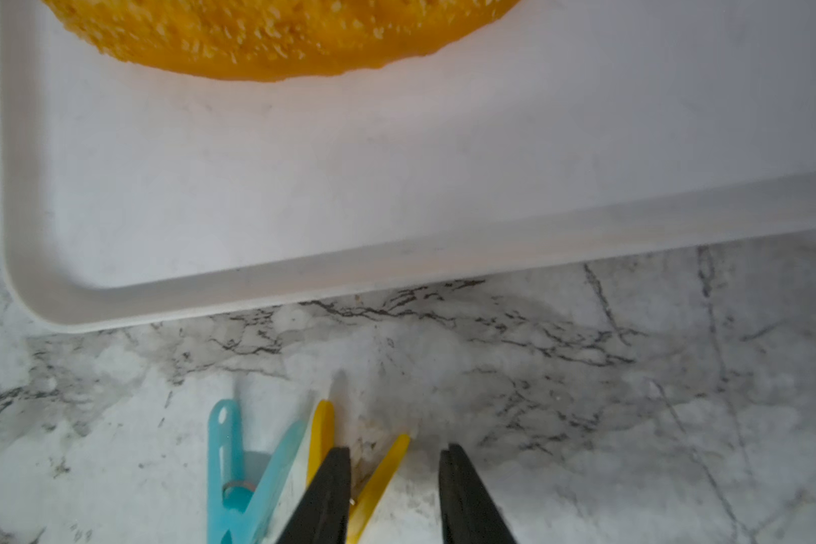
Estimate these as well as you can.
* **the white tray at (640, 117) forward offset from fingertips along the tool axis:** 0.046 m.
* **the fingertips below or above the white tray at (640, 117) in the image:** Below.
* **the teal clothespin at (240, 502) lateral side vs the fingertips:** Left.
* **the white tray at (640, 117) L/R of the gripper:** Right.
